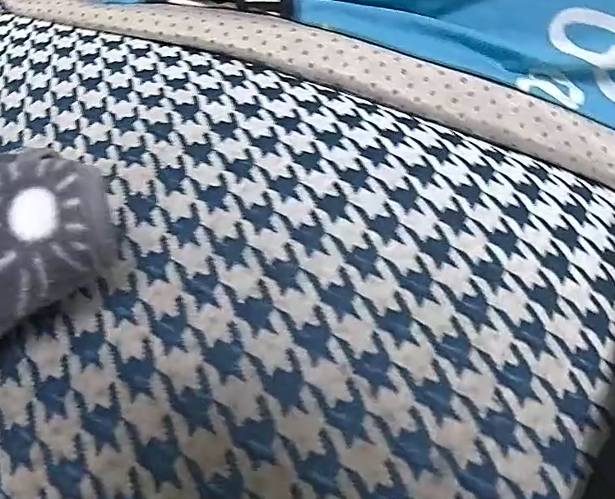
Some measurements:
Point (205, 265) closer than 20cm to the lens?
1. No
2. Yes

1.

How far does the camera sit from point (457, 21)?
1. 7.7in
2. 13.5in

2.

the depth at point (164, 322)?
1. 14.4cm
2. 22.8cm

2.

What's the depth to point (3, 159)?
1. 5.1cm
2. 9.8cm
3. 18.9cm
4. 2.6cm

3.

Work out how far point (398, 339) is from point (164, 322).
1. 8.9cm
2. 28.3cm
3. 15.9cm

1.

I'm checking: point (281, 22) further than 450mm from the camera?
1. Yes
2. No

2.

